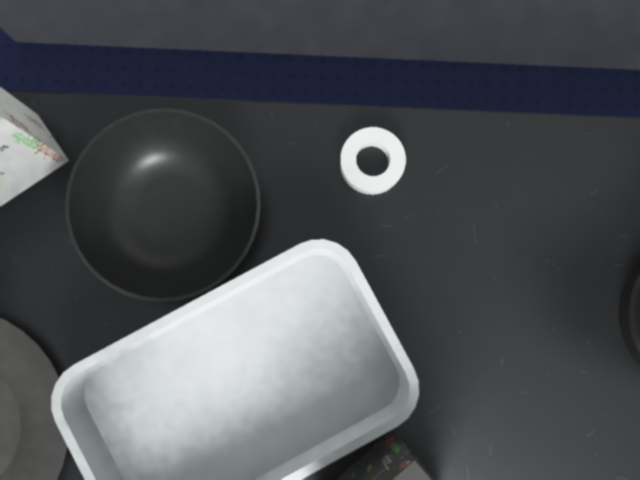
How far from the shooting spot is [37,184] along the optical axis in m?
0.836

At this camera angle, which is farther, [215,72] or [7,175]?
[215,72]

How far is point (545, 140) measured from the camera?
2.779ft

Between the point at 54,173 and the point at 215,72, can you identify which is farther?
the point at 215,72

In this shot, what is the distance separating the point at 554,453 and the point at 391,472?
0.221 m

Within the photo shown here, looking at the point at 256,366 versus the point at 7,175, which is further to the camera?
the point at 256,366

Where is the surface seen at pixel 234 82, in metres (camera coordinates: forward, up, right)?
(1.698, 0.299, -0.162)

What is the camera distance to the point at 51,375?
0.807m

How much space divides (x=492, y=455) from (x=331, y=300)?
8.07 inches

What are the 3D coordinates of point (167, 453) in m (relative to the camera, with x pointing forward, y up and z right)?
(0.814, -0.194, -0.139)

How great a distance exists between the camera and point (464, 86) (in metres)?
1.704

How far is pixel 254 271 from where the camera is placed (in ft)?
2.461

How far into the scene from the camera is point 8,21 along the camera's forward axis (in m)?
1.575

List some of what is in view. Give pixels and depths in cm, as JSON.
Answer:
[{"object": "bowl", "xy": [162, 205], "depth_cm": 83.2}]

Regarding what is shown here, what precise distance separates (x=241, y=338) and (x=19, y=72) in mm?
1080

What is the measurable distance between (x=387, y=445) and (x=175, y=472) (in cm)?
19.6

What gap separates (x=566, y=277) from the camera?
0.837 meters

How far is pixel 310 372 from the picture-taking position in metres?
0.823
